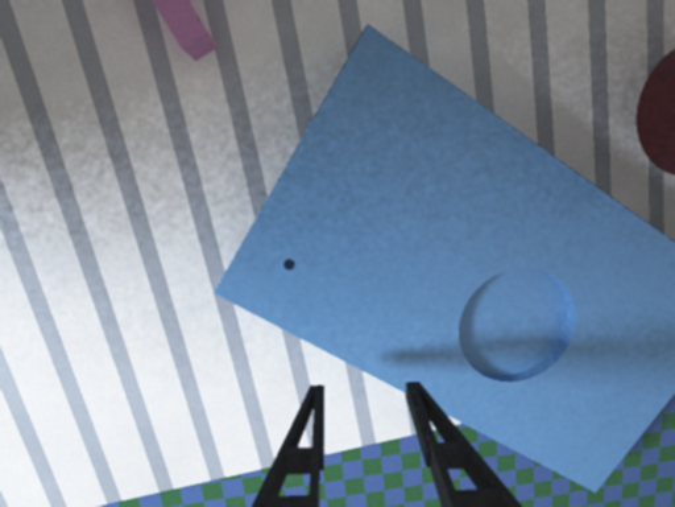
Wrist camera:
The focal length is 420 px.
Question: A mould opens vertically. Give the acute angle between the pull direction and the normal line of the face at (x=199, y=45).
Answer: about 89 deg

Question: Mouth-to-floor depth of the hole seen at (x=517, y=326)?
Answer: about 0.6 cm

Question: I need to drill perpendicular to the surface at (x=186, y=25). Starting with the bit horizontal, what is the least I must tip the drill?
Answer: about 90 deg

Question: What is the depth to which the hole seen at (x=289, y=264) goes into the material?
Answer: about 0.5 cm

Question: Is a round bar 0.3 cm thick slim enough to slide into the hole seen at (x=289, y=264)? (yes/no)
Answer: yes

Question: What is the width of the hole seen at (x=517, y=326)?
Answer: about 4.7 cm

